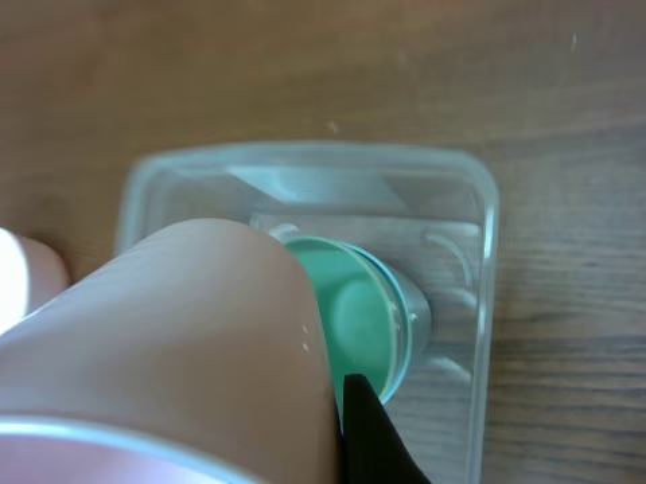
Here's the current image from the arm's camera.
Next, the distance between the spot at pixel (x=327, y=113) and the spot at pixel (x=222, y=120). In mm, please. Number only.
91
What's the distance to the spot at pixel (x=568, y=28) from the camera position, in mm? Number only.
241
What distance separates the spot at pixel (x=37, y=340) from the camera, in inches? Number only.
3.1
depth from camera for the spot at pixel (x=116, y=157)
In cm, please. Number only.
39.1
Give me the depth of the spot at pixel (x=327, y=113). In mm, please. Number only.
302
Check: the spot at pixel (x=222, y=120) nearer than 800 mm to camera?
yes
